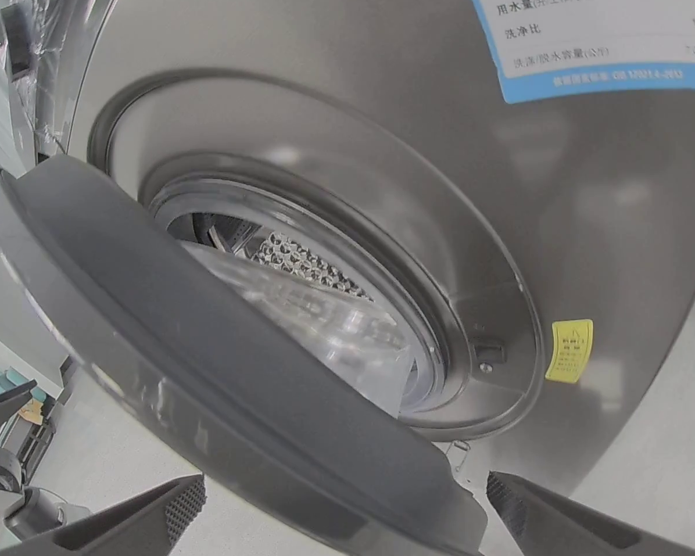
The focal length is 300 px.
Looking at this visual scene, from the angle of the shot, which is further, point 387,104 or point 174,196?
point 174,196

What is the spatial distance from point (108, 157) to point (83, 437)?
2.015 meters

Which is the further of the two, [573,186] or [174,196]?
[174,196]

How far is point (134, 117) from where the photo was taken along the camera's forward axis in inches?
5.82

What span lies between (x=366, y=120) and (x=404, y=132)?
14 mm

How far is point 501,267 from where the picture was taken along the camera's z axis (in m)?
0.121

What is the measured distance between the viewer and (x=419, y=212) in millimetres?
124

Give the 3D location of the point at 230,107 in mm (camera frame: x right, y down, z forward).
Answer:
(-50, -77, 122)

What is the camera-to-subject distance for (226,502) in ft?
2.128

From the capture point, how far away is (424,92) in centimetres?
8.6

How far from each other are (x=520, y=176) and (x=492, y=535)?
1.948ft

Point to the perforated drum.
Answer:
(292, 264)

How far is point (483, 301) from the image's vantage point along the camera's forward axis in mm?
143

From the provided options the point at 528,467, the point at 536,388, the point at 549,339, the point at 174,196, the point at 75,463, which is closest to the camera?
the point at 549,339

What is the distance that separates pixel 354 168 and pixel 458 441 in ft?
1.021

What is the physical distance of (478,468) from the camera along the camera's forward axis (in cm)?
33.9

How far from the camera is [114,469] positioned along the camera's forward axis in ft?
3.126

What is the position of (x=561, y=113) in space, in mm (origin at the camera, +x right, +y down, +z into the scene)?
(59, -48, 71)
